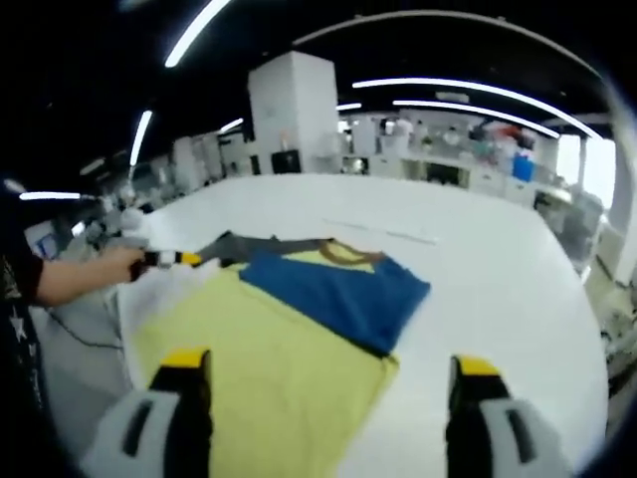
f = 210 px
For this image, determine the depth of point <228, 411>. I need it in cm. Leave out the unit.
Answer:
16.1
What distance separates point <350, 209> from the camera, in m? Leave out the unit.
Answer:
0.629
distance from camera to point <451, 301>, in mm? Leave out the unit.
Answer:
271
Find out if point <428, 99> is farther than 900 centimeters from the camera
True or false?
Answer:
false
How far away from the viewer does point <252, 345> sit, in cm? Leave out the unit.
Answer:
24.2
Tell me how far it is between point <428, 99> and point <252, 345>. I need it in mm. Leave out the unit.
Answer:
7114
